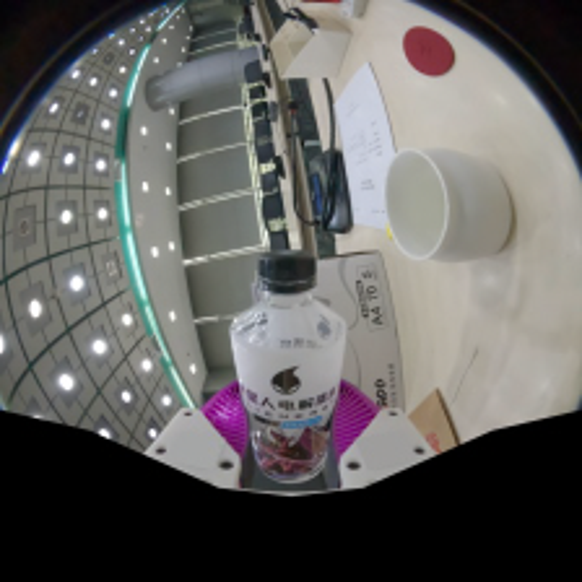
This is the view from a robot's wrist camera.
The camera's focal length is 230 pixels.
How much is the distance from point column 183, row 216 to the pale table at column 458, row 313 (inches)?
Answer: 220.0 in
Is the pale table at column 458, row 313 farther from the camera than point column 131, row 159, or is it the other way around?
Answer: Point column 131, row 159
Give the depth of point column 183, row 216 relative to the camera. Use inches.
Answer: 186.2 in
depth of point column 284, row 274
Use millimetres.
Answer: 91 mm
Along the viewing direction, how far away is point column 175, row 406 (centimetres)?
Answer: 315.4 cm
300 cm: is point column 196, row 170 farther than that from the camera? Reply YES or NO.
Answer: YES
